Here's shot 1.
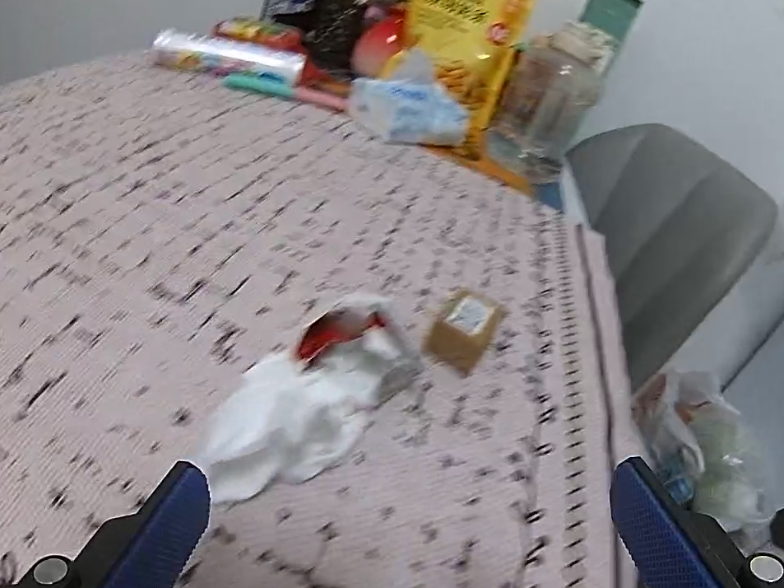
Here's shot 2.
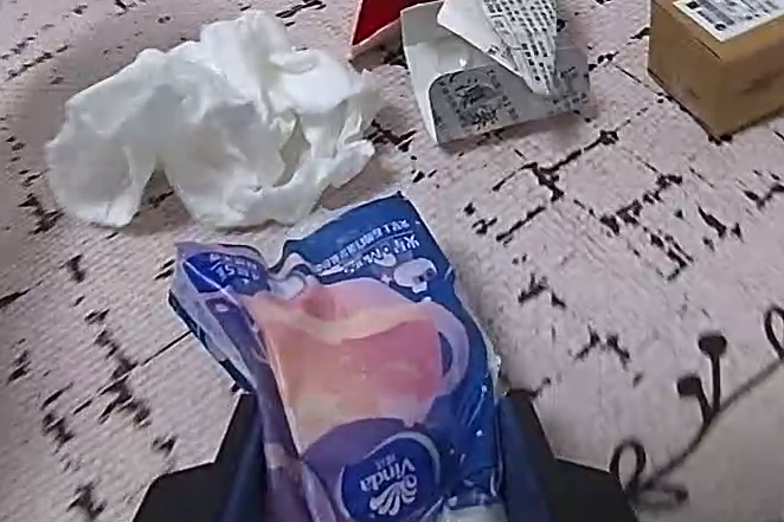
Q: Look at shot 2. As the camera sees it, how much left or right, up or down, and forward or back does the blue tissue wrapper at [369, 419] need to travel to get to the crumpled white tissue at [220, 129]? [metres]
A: Left by 0.03 m / up by 0.05 m / forward by 0.05 m.
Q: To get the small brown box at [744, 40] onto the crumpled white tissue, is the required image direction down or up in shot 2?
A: Down.
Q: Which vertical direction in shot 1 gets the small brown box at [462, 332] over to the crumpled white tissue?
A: Down.
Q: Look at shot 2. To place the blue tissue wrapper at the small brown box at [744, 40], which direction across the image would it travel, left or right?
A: Right.
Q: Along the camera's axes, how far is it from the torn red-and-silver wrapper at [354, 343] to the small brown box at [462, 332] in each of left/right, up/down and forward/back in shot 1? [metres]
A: Right by 0.06 m / up by 0.00 m / forward by 0.04 m.
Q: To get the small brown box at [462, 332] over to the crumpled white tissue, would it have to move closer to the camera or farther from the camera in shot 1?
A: Closer.
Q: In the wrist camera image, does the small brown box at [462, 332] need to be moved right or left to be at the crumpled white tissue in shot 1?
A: Left.
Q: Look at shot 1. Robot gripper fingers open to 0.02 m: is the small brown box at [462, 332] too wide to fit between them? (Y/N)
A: Y.
